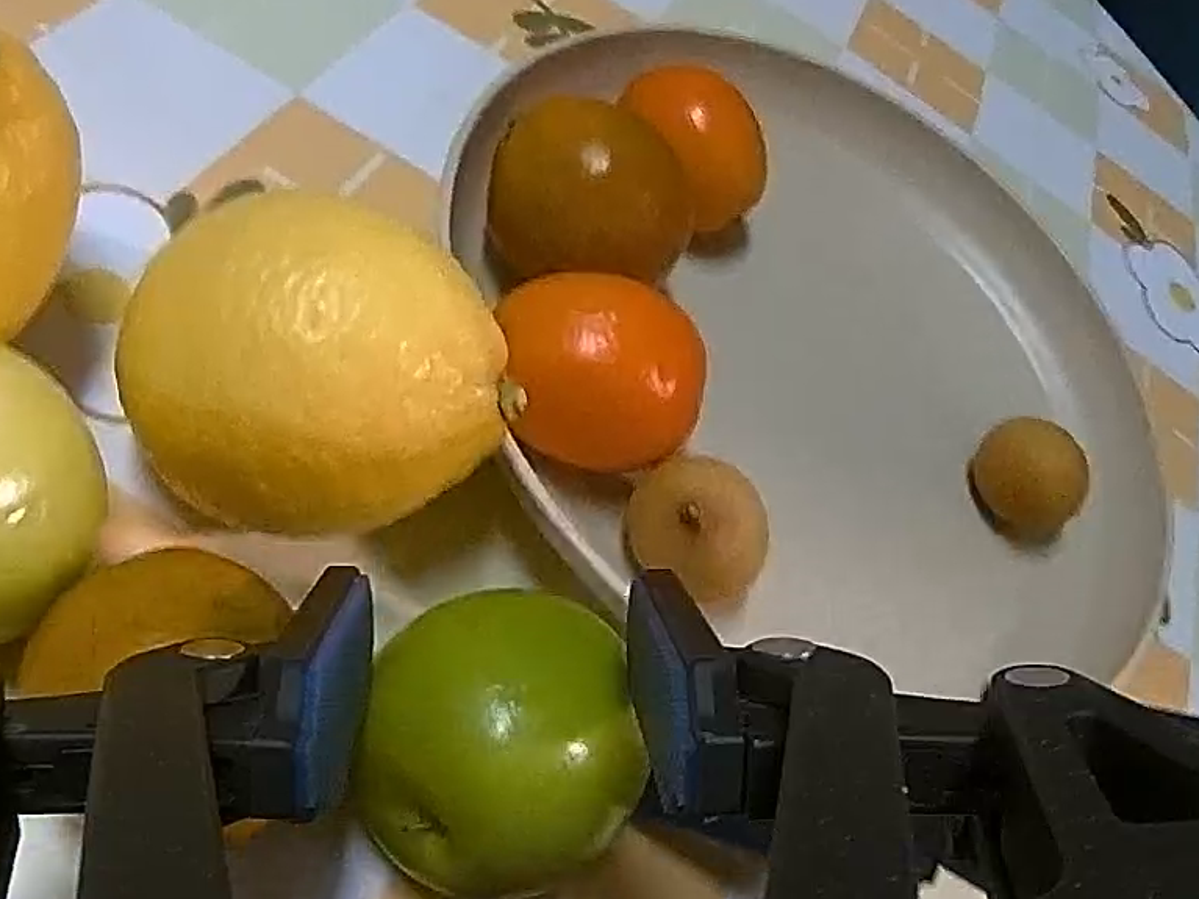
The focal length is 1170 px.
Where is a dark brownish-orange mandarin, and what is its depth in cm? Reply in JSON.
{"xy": [588, 189], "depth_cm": 22.5}
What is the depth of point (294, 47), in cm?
28.0
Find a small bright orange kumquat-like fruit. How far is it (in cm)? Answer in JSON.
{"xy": [701, 146], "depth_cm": 25.9}
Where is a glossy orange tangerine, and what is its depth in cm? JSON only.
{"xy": [604, 369], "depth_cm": 20.5}
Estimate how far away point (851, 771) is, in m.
0.081
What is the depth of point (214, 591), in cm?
15.0
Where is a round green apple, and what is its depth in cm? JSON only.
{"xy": [497, 737], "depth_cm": 14.2}
